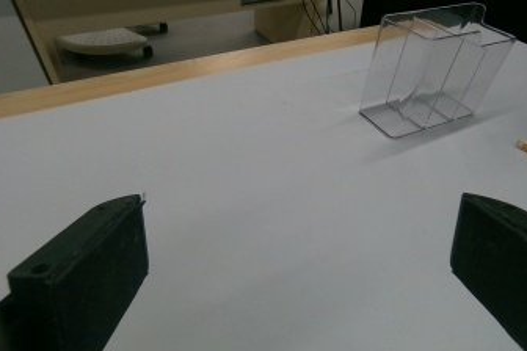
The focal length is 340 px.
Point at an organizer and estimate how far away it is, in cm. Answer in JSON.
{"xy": [439, 55], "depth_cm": 28.7}
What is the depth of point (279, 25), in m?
1.858
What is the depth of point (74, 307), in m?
0.062
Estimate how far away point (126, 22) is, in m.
1.281
